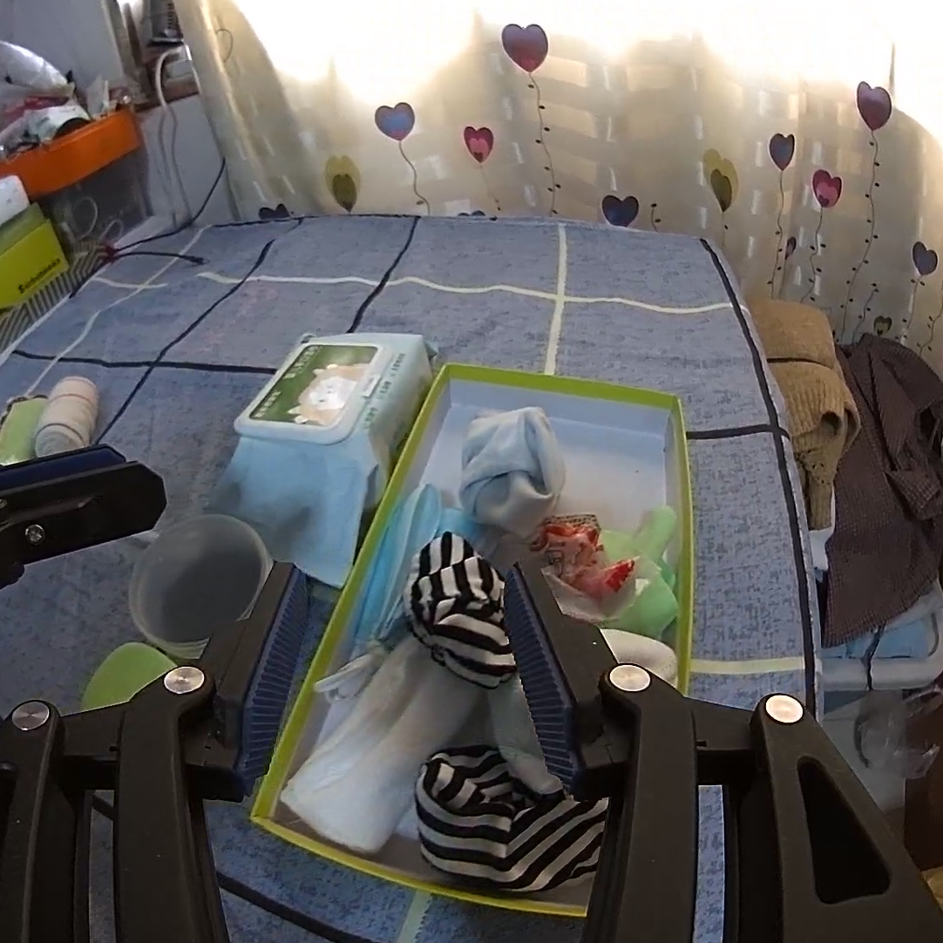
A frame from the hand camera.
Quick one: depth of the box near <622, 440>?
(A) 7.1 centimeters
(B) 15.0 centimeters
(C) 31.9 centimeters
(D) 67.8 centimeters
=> (C)
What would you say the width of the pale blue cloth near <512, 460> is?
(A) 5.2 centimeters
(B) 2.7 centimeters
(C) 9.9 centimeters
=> (A)
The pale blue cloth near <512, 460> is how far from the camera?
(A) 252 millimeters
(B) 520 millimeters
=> (A)
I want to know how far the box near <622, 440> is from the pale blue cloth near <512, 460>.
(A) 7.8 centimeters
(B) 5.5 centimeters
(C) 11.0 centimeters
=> (C)
